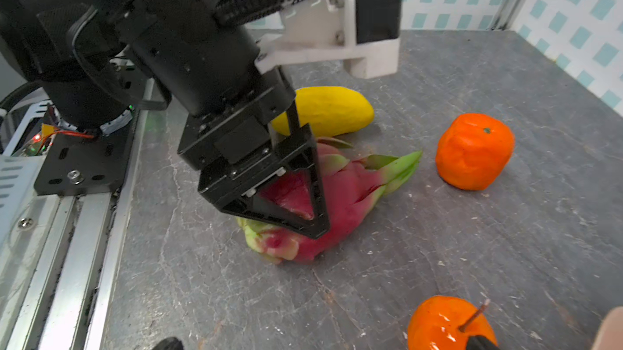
Quick one: is the larger orange at (476, 146) under 10 cm wide? Return a boolean.
Answer: True
Estimate, in the real 3D scene, the distance from the dragon fruit at (359, 181) to the yellow mango at (336, 109). I need it in centimeters.
Answer: 12.0 cm.
